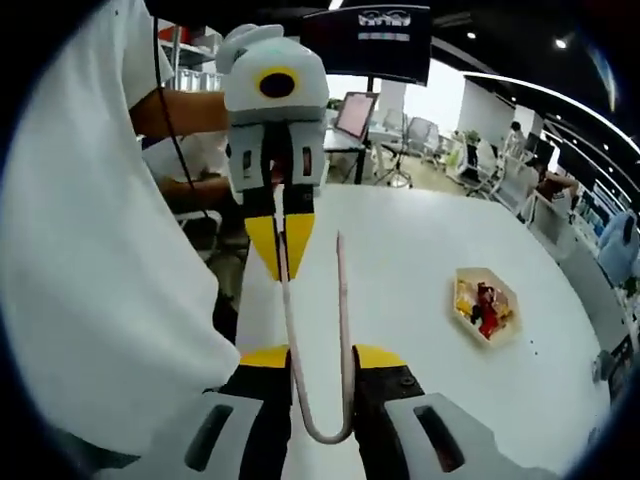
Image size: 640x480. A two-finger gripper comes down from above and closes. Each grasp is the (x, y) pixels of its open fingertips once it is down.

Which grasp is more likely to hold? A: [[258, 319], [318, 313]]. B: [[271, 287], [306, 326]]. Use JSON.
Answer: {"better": "A", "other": "slips"}

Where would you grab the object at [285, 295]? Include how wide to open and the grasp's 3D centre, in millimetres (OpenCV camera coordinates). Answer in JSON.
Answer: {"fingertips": [[271, 325], [307, 321]], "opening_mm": 27, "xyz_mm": [-26, 57, 150]}

